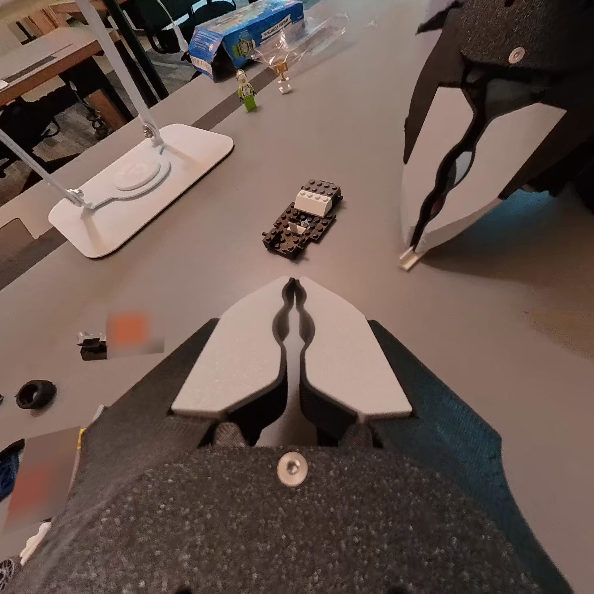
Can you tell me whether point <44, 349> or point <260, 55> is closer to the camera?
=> Point <44, 349>
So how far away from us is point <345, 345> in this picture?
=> 3.3 in
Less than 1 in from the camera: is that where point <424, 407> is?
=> No
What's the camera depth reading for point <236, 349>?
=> 3.2 in
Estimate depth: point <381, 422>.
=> 2.4 in
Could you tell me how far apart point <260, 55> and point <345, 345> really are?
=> 21.2 in
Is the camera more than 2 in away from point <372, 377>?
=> Yes
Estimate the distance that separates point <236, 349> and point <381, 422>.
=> 1.9 in
